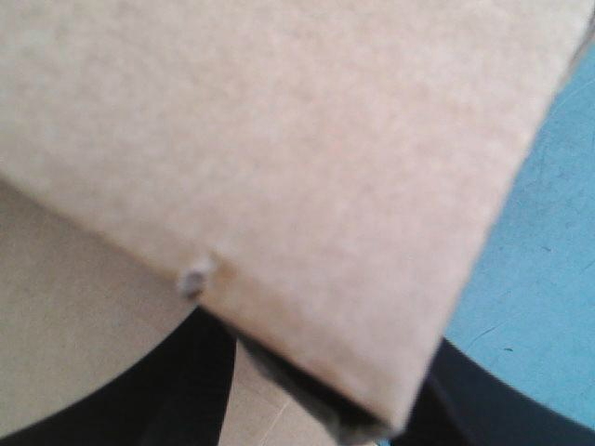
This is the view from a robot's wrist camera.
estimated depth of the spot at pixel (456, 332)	0.242 metres
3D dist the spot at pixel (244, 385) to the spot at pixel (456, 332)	0.114 metres
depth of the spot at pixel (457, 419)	0.065 metres
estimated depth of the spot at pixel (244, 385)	0.240 metres
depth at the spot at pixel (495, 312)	0.242 metres
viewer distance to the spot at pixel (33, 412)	0.245 metres
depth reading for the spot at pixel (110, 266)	0.254 metres
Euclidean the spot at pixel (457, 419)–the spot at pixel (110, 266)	0.227 metres
